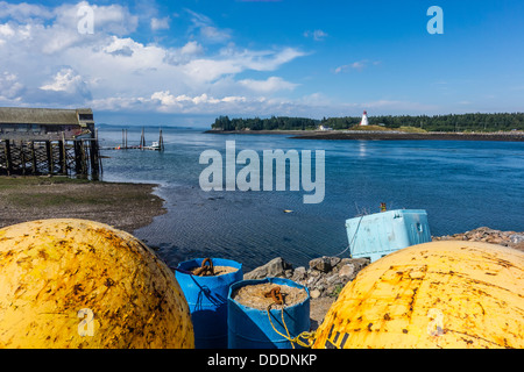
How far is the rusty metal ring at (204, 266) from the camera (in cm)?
486.7
